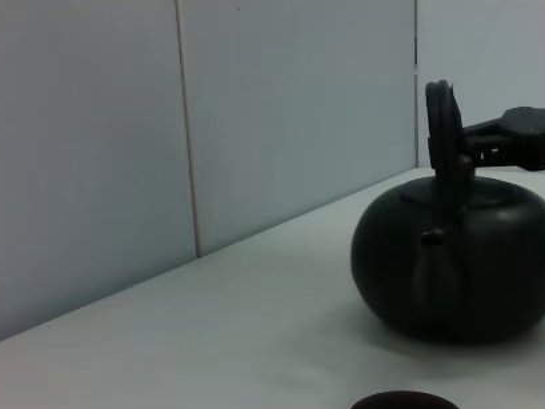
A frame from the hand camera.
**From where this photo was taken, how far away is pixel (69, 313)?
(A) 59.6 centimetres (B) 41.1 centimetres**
(A)

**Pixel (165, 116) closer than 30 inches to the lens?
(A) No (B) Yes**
(B)

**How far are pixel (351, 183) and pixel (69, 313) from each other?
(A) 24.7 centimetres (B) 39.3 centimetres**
(B)

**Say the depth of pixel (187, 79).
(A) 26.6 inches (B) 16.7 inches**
(A)

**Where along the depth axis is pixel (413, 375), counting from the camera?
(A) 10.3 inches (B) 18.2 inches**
(B)

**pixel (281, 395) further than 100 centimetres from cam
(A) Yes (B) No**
(B)

